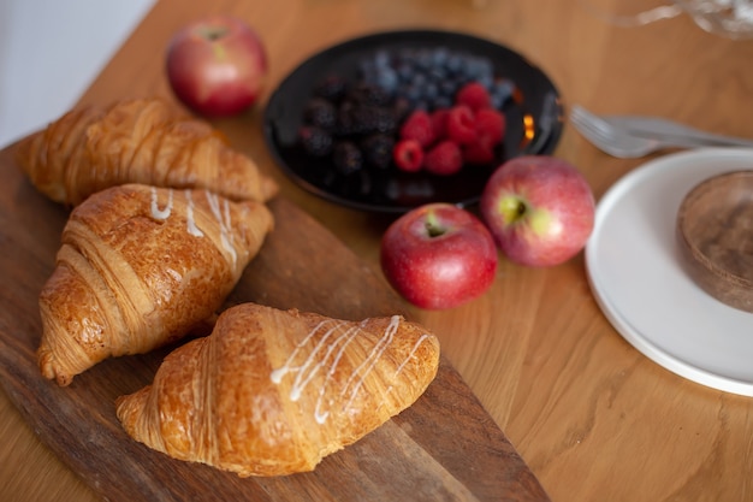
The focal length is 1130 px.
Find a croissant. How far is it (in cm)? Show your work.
Position in the image: (280, 388)
Opposite edges: (122, 421), (437, 356)
Apparent span = sqrt((437 - 122)^2 + (421 - 356)^2) = 322 px
Real span ≈ 16.5 cm
Depth = focal length * real span / apparent span = 1130 * 16.5 / 322 = 57.9 cm
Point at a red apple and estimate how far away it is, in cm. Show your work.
Position in the image: (438, 257)
Opposite edges: (380, 249), (496, 264)
Apparent span = sqrt((496 - 380)^2 + (264 - 249)^2) = 117 px
Real span ≈ 6.8 cm
Depth = focal length * real span / apparent span = 1130 * 6.8 / 117 = 65.7 cm
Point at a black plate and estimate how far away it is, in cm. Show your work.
Position in the image: (395, 182)
Opposite edges: (265, 136), (561, 110)
Apparent span = sqrt((561 - 265)^2 + (136 - 110)^2) = 297 px
Real span ≈ 20.1 cm
Depth = focal length * real span / apparent span = 1130 * 20.1 / 297 = 76.5 cm
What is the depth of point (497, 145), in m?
0.752
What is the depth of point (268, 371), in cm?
57.0
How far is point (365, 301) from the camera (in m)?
0.661
